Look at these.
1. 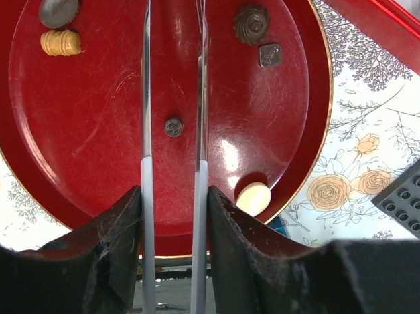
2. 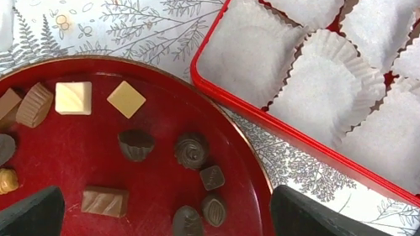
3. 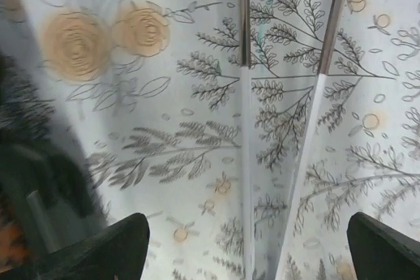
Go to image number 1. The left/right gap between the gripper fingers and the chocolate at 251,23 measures 58 mm right.
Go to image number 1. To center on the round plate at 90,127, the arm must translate left.
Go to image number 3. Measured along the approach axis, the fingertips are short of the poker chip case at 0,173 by 25 mm.
